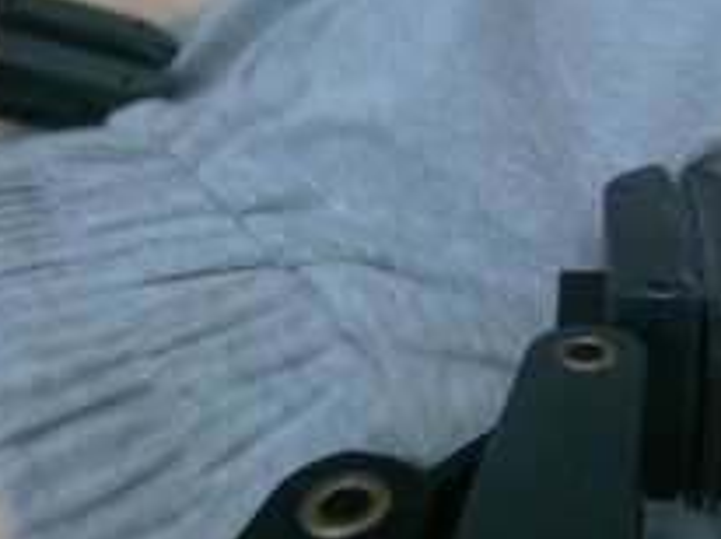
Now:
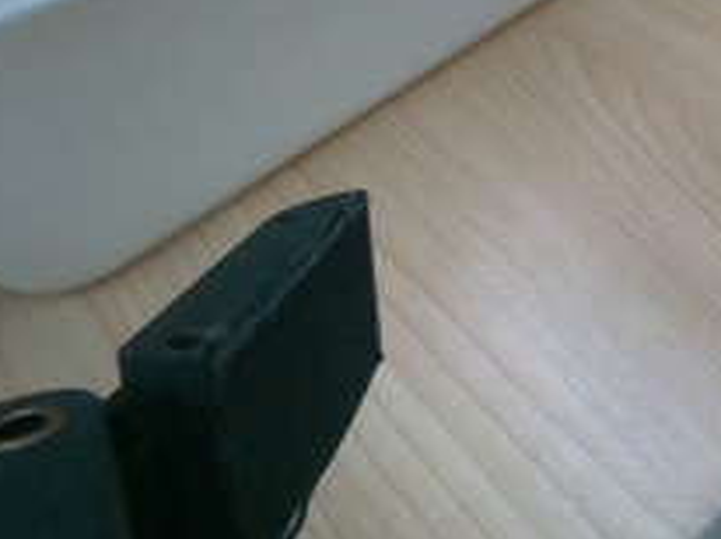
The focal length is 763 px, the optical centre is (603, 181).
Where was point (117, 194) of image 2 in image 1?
out of view
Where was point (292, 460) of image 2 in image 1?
on the gripper
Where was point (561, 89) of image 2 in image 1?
out of view
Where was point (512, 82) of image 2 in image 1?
out of view
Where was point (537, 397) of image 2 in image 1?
hidden
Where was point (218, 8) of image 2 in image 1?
out of view
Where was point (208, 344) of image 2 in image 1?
on the gripper
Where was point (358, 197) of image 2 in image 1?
on the gripper
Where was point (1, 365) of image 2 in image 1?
out of view
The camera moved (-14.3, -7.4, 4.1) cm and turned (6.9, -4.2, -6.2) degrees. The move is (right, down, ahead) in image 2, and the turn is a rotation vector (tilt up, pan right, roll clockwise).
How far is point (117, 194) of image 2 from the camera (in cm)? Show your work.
Same point in image 1: out of view, so can't triangulate
Depth by eye: about 22.0 cm
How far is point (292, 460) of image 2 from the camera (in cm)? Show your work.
Same point in image 1: it moves with the camera, so can't triangulate
Depth by eye: about 7.5 cm
